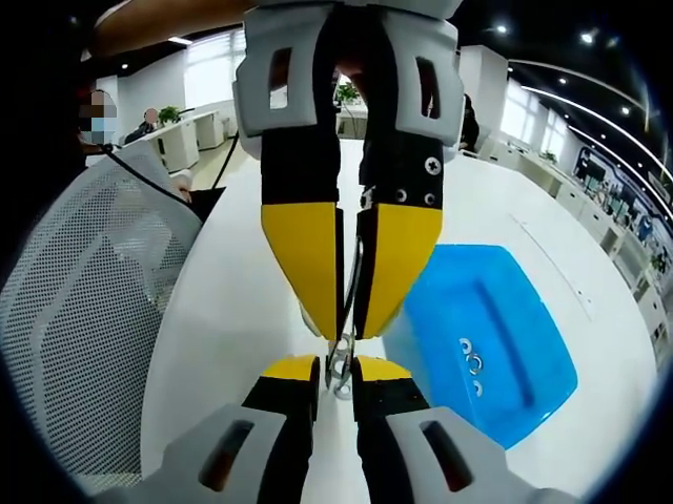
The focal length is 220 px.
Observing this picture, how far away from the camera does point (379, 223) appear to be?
6.1 cm

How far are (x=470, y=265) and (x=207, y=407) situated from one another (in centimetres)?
26.1

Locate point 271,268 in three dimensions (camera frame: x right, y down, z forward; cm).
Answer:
(-6.8, 1.2, 22.1)

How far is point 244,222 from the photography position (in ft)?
0.918

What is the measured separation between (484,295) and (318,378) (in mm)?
203

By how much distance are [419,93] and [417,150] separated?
0.070 feet

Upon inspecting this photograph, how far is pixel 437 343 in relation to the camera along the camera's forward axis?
130 millimetres

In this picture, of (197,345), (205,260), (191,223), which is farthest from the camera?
(191,223)

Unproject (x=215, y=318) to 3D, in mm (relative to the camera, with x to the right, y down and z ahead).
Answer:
(-109, 55, 169)

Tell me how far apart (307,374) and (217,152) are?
4099mm

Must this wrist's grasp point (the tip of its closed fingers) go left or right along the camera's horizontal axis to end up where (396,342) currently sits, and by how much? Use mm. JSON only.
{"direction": "right", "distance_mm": 44}

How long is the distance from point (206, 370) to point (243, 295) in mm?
79

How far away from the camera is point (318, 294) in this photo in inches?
2.63

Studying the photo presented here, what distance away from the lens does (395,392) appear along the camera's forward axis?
7.0 centimetres

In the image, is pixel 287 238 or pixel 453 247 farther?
pixel 453 247

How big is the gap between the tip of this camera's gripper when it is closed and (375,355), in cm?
4.4

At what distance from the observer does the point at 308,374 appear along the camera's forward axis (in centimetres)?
8.3

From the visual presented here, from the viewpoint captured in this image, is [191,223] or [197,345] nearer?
[197,345]

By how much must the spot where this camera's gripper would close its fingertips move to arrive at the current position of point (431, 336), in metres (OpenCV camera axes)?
(0.062, -0.005, 0.014)

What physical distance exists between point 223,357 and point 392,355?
13.3 cm

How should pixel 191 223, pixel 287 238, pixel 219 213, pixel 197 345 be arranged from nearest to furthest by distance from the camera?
pixel 287 238 → pixel 197 345 → pixel 191 223 → pixel 219 213

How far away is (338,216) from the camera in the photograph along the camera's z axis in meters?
0.061

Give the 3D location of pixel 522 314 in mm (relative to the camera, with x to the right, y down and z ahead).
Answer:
(174, 55, 152)

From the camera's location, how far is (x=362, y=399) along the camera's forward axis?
0.067 meters

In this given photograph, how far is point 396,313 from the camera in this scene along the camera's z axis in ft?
0.239

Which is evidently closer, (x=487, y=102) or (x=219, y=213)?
(x=219, y=213)

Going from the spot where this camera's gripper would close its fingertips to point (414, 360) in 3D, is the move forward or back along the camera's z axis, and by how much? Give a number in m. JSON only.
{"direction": "forward", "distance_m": 0.029}
